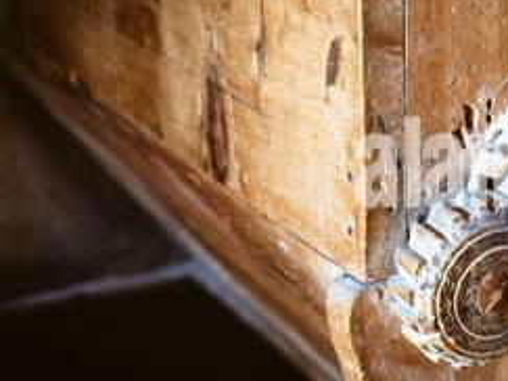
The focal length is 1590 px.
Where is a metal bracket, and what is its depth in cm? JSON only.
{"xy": [479, 225], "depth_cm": 87.0}
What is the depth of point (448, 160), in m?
0.89
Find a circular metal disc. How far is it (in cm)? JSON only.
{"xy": [494, 292], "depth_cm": 88.8}
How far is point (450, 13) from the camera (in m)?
0.86
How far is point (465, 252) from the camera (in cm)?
86.8
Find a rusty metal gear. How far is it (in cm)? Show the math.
Location: (471, 281)
Opposite edges: (442, 361), (498, 204)
Size in the image = √((498 - 442)² + (361 - 204)²) = 167 px
Physical size ≈ 9.2 cm
Depth = focal length · physical size / size in the image = 1590 · 9.2 / 167 = 87.6 cm
